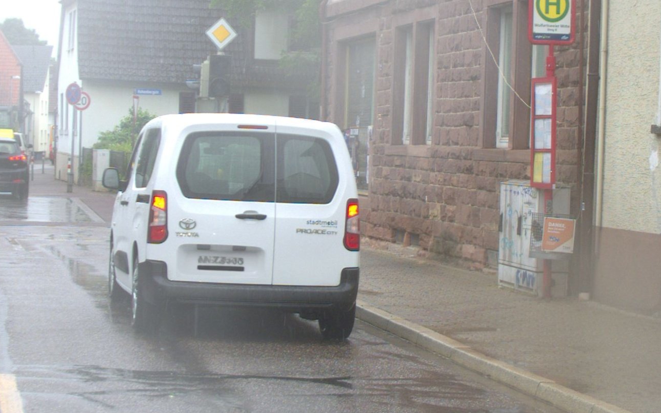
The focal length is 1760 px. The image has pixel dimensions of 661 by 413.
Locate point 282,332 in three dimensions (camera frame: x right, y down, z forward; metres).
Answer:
(-0.38, 0.98, 13.72)

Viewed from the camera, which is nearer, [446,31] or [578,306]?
[578,306]

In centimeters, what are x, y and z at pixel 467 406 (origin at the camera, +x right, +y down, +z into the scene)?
(83, 121, 1073)

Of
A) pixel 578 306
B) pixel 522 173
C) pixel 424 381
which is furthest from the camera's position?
pixel 522 173

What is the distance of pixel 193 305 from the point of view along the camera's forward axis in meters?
13.4

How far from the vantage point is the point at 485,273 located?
20.4 m

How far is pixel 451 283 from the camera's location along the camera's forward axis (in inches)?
761

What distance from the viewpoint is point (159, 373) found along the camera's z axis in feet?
43.4

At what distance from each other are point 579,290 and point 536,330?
99.3 inches

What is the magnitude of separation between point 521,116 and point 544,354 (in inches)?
296

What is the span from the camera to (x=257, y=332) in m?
13.6

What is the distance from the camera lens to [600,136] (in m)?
17.1

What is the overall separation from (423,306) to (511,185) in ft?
11.3

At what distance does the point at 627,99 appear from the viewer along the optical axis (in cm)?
1638

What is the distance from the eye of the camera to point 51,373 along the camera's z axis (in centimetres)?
1153

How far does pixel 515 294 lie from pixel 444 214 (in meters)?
4.69

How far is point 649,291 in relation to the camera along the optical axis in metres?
15.7

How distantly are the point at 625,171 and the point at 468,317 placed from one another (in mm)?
2107

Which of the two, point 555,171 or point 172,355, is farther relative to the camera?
point 555,171

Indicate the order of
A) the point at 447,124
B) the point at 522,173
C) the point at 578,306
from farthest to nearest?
the point at 447,124 → the point at 522,173 → the point at 578,306

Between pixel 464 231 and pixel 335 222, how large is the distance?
7917 millimetres

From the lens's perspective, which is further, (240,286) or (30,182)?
(30,182)

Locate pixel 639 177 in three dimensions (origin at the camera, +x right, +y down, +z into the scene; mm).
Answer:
(2809, -264, 16085)
